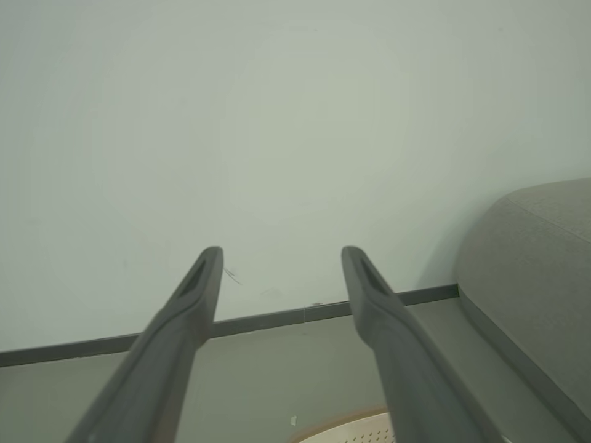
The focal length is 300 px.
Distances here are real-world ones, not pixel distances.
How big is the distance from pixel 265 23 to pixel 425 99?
30.7cm

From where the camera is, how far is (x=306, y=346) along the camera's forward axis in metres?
0.67

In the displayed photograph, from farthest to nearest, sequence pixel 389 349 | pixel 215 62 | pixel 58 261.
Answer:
pixel 58 261 > pixel 215 62 > pixel 389 349

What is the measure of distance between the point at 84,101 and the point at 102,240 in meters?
0.25

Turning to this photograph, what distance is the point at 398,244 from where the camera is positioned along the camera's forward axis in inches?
27.41

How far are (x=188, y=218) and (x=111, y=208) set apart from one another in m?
0.13

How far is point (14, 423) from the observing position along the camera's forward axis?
0.50 meters

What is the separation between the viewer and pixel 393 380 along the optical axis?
73mm

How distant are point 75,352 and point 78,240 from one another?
0.27m

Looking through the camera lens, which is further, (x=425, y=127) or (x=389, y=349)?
(x=425, y=127)

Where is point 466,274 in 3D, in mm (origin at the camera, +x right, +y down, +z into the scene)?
(371, 115, 664)

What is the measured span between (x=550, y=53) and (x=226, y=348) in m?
0.86

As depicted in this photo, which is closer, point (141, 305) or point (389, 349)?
point (389, 349)

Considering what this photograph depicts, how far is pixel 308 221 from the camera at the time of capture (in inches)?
24.47

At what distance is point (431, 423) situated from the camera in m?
0.06

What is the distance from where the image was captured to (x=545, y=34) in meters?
0.52

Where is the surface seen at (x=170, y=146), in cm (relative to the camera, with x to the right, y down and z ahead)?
(-21.2, -12.6, 49.9)

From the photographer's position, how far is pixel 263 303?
71.0 cm

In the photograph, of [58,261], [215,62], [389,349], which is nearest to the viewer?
[389,349]

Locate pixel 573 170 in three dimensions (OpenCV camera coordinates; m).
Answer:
(0.634, -0.116, 0.678)

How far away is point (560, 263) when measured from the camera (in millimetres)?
466

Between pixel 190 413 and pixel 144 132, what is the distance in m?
0.49
